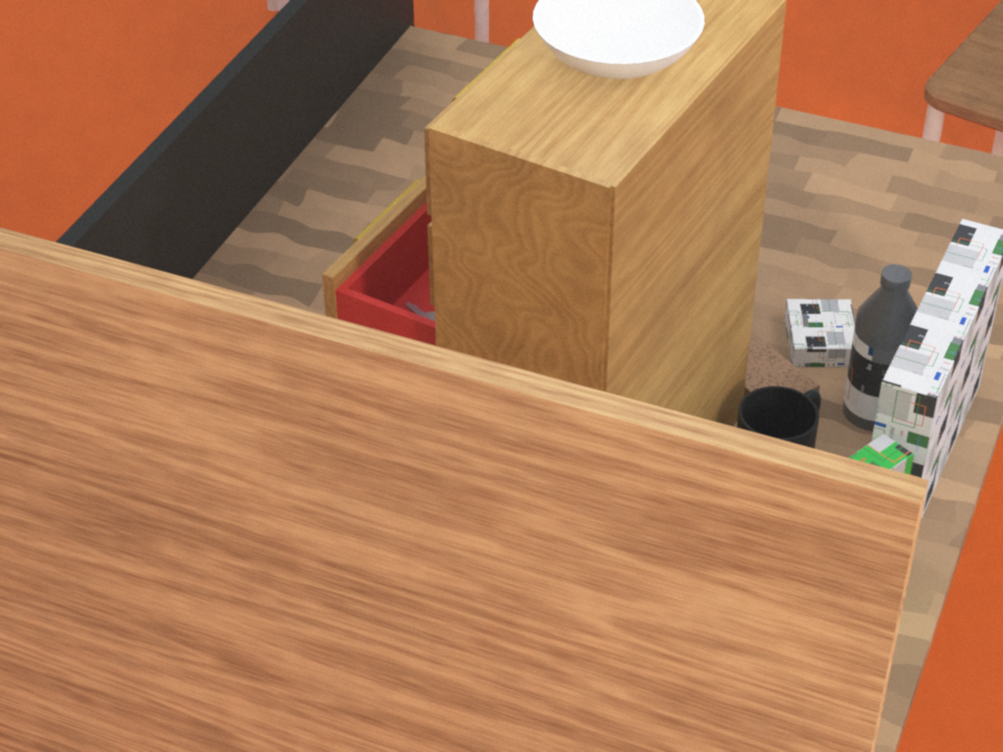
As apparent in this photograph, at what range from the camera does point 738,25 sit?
1667 millimetres

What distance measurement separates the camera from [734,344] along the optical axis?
192.0 cm

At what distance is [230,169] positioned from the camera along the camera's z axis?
222.7cm

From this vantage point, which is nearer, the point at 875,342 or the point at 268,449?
the point at 268,449

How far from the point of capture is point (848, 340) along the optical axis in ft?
6.824

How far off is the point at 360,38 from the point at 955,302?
3.145ft

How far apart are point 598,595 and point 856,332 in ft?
2.573

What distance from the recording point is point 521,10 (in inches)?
160.47

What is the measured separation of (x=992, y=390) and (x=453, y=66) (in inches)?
34.48

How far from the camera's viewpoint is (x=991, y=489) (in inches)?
117.85

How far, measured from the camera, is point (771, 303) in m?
2.172

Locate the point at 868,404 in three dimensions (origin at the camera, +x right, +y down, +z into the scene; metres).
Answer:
(0.381, 0.030, 1.991)

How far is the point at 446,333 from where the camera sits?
1.686 m

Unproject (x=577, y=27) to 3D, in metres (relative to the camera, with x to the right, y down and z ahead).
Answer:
(0.066, -0.300, 1.648)

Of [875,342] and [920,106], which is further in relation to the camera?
[920,106]

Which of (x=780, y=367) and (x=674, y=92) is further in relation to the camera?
(x=780, y=367)

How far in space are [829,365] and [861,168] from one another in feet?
1.259
